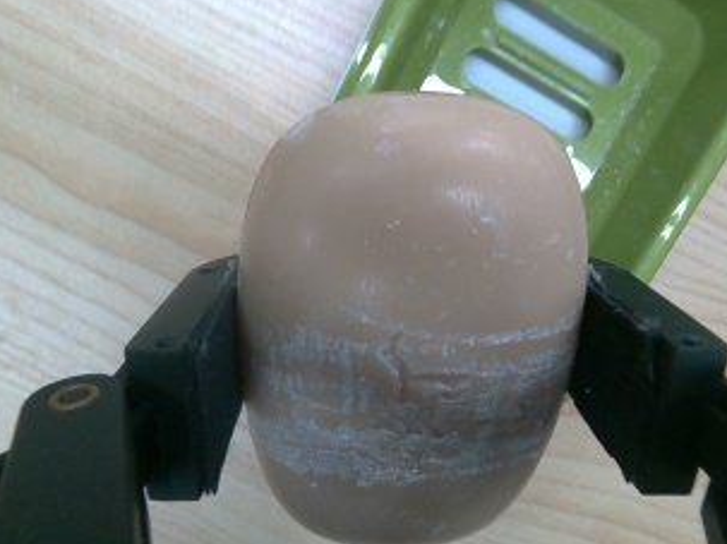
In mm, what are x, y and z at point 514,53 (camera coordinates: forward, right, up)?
(139, 41, 59)

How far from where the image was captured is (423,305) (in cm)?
7.0

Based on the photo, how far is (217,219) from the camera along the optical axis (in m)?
0.158

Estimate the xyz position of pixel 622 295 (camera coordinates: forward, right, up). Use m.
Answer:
(0.081, 0.041, -0.004)

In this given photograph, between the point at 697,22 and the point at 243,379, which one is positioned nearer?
the point at 243,379

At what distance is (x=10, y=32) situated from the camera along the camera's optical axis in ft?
0.479

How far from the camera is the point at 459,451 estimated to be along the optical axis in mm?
78

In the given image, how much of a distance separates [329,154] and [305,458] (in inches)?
1.82

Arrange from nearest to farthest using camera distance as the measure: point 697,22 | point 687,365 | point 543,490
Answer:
1. point 687,365
2. point 697,22
3. point 543,490

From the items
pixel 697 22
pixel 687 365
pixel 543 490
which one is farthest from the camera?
pixel 543 490

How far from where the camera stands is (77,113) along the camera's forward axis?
151 millimetres

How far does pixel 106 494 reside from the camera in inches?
2.04

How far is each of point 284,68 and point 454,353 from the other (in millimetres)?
109

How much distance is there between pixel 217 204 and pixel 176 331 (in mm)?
94

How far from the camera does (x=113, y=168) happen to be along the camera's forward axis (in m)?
0.154

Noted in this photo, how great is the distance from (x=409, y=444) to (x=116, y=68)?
13.4cm

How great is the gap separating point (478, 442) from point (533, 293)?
2.4 centimetres

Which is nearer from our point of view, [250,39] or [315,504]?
[315,504]

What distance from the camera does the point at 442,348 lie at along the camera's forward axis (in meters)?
0.072

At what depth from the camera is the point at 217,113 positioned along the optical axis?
0.495ft

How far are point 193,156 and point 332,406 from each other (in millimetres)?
104

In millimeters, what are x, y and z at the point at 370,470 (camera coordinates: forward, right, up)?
(79, 1, -30)
